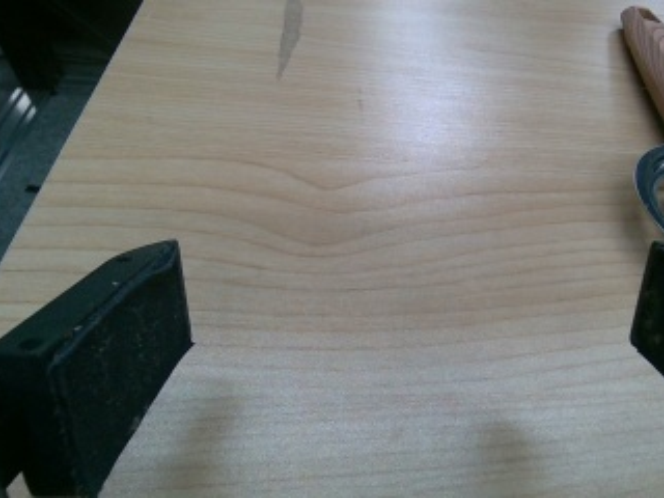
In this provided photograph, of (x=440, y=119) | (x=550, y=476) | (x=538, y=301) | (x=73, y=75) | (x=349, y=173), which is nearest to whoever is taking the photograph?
(x=550, y=476)

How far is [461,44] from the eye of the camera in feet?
0.74

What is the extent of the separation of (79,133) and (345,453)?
0.15m

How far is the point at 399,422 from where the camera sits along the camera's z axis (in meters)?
0.11

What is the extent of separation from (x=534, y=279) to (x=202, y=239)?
0.11 m

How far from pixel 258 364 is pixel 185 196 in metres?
0.07

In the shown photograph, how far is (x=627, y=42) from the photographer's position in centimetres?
23.4

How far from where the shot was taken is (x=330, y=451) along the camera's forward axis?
107mm

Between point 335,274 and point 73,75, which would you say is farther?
point 73,75

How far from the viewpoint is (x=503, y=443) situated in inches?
4.27

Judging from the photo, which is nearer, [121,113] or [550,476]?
[550,476]

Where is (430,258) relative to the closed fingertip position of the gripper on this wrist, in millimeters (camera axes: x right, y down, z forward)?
(14, 1, 32)

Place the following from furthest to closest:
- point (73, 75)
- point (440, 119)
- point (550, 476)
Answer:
1. point (73, 75)
2. point (440, 119)
3. point (550, 476)

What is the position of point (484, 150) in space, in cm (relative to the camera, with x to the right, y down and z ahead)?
(6.1, -3.9, 17.6)

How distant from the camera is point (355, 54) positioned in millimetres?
214

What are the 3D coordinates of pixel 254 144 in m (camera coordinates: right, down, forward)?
(-0.029, -0.039, 0.172)

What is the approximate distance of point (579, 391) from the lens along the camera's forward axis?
0.12 metres

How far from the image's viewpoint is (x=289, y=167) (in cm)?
16.5

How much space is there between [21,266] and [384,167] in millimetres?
119

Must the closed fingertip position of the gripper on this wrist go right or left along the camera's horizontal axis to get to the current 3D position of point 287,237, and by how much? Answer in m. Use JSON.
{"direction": "left", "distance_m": 0.032}

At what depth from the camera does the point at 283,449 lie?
0.11 metres

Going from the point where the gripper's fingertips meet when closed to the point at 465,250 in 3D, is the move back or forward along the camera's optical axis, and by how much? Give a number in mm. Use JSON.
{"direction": "forward", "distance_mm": 34}

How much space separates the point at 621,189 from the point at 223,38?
187 mm

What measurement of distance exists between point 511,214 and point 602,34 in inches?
6.74

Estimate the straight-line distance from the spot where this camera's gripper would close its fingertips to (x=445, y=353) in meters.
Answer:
0.03

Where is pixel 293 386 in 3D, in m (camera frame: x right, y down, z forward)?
(-0.010, 0.035, 0.116)

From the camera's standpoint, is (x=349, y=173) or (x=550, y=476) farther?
(x=349, y=173)
